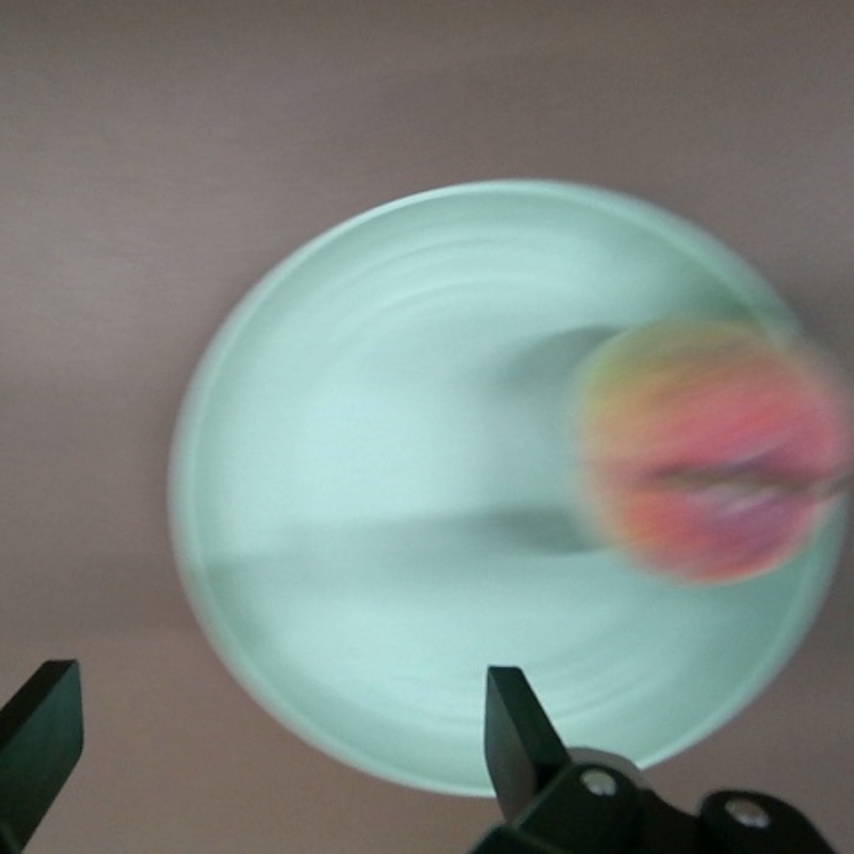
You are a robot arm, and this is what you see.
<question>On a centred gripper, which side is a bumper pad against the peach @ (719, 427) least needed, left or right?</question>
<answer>Left.</answer>
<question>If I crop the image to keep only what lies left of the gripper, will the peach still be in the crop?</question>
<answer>No.</answer>
